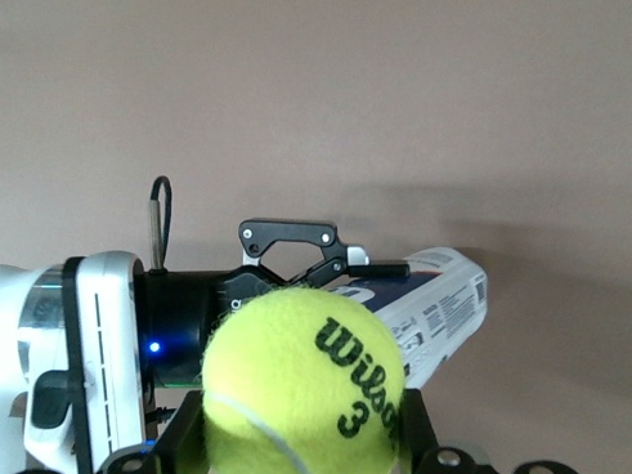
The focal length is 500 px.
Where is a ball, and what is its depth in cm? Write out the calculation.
Position in the image: (303, 372)
Opposite edges: (204, 405), (398, 405)
Size in pixels = 398 - 204 = 194 px
Actual size: about 5.7 cm
Depth = focal length * actual size / size in pixels = 500 * 5.7 / 194 = 14.7 cm
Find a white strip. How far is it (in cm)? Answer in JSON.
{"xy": [258, 421], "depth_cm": 13.6}
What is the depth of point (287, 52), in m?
0.48
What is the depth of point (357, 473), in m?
0.14
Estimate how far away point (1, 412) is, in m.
0.27
